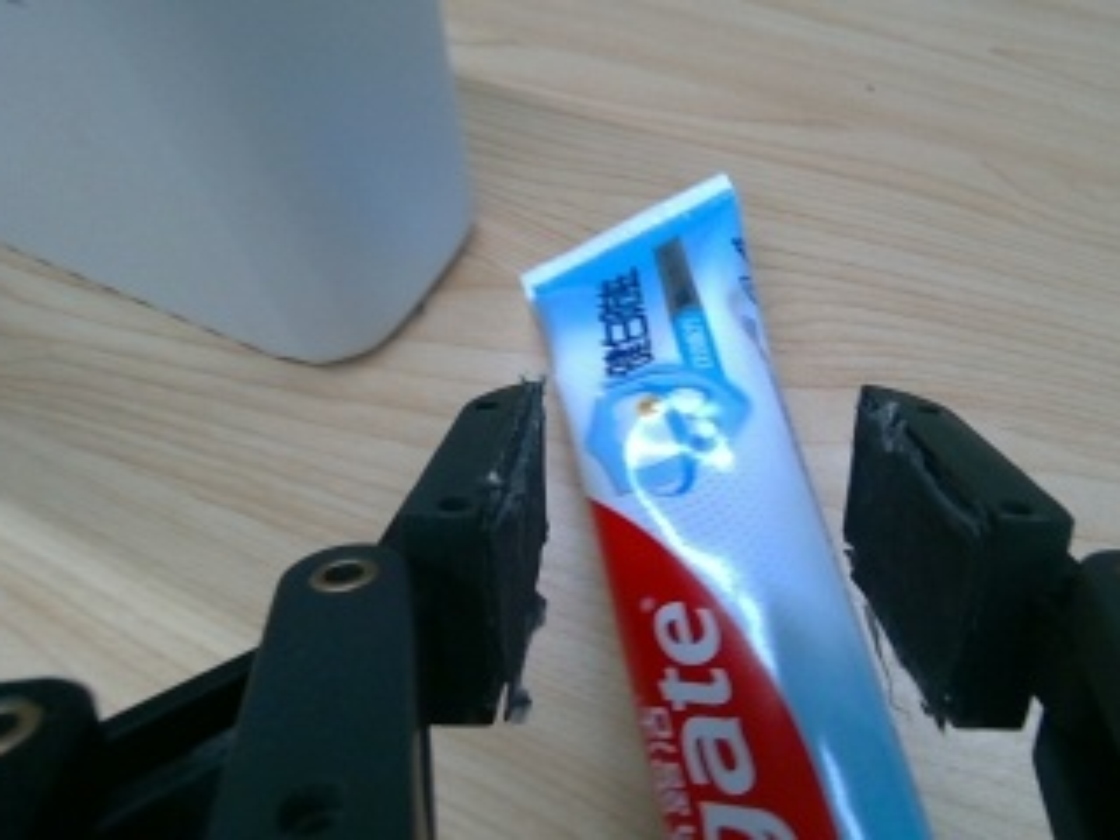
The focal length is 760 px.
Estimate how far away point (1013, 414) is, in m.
0.182
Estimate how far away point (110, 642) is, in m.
0.150
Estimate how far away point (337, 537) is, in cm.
16.2
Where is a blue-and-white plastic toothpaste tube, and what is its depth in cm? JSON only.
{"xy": [764, 712], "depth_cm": 11.5}
